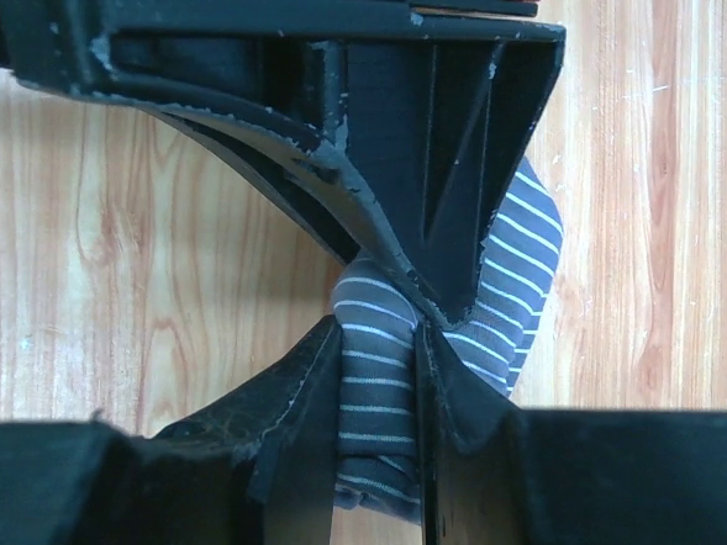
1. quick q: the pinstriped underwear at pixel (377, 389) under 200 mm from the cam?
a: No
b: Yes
b
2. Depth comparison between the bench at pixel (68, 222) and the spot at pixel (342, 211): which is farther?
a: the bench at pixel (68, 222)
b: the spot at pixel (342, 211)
a
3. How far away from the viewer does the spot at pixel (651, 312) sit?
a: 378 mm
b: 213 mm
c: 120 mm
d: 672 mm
b
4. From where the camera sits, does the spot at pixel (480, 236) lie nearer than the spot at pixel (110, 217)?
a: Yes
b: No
a
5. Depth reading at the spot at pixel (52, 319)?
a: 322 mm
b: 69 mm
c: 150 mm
c
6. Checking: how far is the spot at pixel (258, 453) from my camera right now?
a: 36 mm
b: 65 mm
b
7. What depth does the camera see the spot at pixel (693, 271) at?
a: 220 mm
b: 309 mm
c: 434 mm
a
